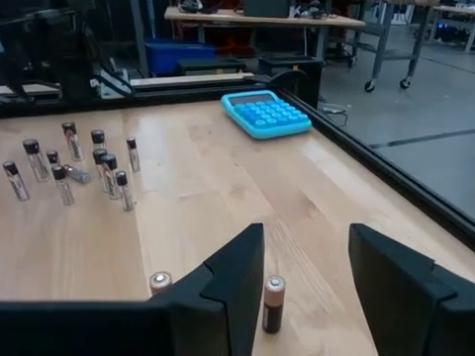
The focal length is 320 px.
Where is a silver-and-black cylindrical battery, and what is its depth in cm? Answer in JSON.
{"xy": [15, 179], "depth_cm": 32.6}
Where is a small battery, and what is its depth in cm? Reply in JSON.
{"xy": [274, 283], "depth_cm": 20.9}
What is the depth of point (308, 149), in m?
0.481
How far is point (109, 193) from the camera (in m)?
0.354
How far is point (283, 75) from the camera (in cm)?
67.1
